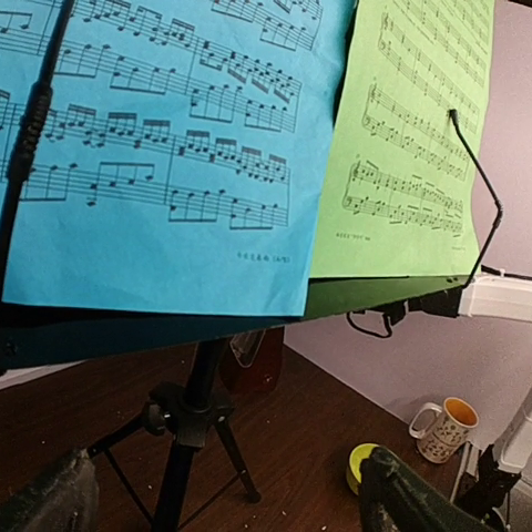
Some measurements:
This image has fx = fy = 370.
Turning the image 90 degrees clockwise, in which half would the stand at (184, 410) land, bottom or top? Top.
Of the two upright gridlines in a rule-of-thirds overlay, which one, left or right, is more distant from the stand at (184, 410)? Right.
